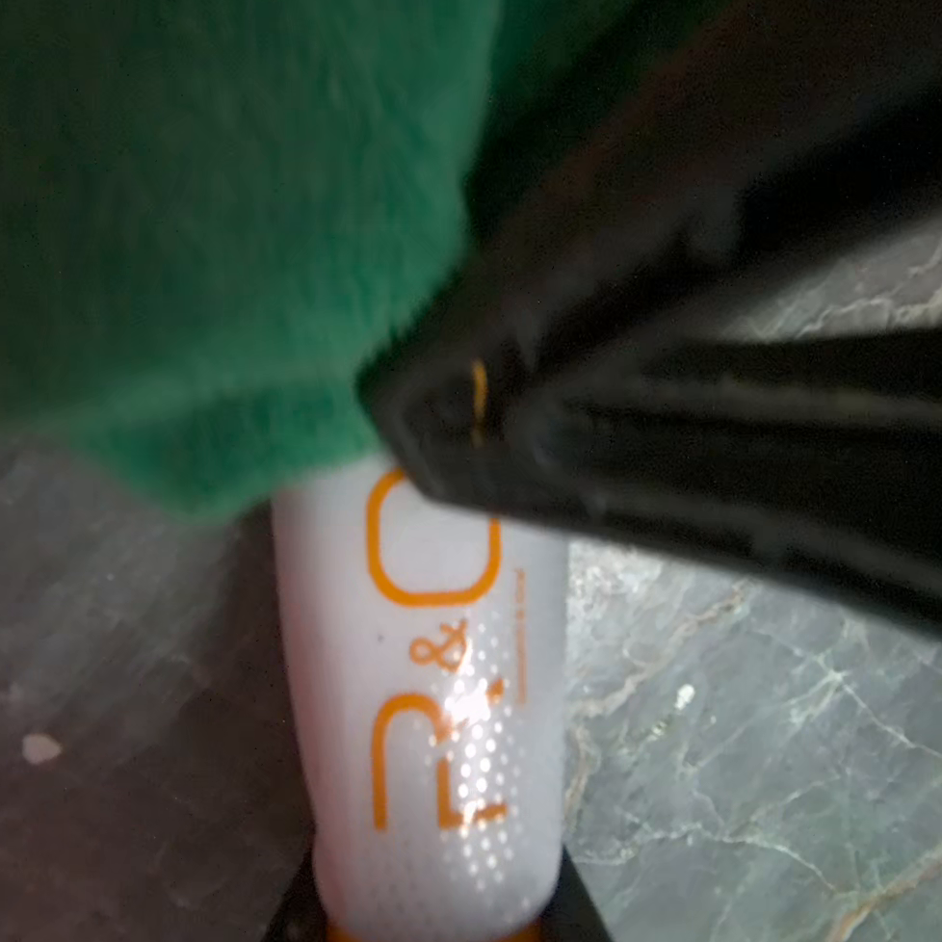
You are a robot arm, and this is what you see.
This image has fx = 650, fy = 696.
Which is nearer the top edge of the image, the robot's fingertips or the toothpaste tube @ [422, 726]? the toothpaste tube @ [422, 726]
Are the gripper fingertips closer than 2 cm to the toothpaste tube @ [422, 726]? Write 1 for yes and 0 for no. 0
